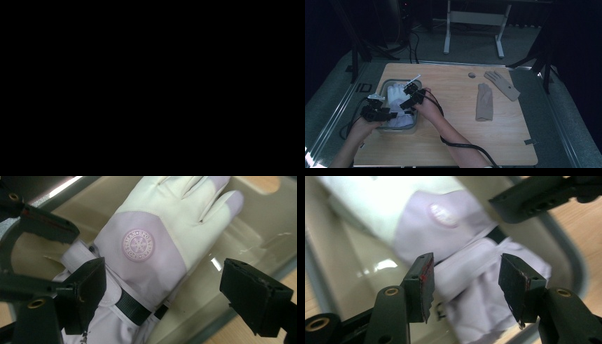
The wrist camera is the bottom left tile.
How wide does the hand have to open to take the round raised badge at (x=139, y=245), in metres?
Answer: 0.027 metres
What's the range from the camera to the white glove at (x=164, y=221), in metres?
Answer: 0.143 metres
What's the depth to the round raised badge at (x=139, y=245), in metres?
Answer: 0.139 metres
